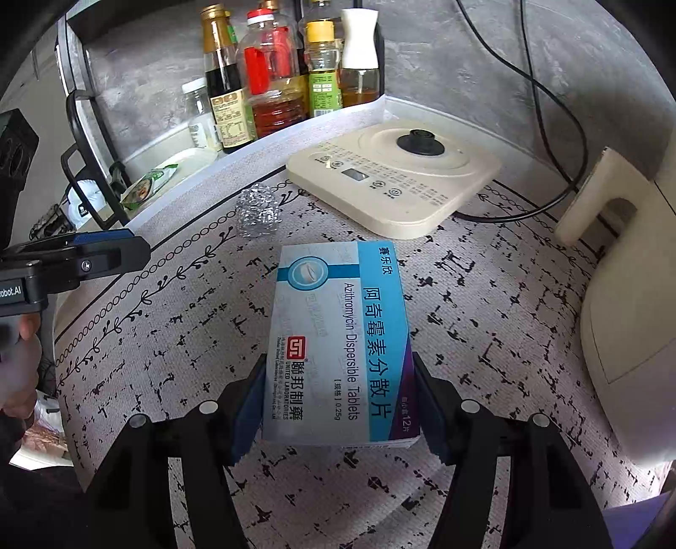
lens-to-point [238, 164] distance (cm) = 26
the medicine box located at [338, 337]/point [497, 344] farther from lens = point [497, 344]
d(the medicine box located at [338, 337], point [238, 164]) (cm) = 25
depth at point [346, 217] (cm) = 23
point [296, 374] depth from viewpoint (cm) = 10
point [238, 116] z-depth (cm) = 29
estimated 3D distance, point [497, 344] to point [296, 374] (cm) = 13
